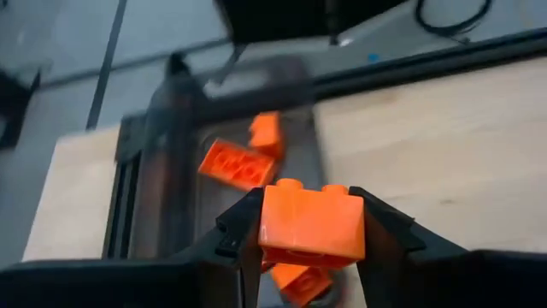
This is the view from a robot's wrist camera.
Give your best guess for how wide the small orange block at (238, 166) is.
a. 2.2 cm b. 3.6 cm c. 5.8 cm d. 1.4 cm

b.

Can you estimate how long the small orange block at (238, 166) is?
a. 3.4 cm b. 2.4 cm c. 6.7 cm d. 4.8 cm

c.

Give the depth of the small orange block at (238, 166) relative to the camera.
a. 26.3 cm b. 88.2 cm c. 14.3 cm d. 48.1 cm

a.

